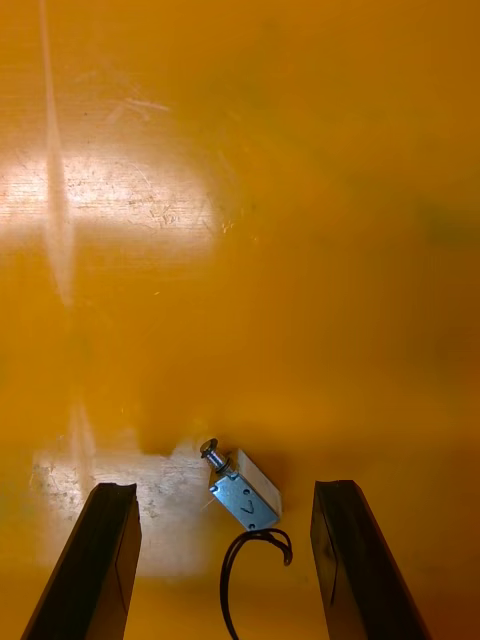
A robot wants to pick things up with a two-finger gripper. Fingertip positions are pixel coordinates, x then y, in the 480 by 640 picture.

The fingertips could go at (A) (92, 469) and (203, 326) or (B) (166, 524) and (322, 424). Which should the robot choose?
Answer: B

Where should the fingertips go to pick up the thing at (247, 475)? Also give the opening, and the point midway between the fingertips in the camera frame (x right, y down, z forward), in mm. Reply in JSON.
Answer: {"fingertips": [[195, 504], [283, 441]], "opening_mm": 34, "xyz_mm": [2, 47, 113]}

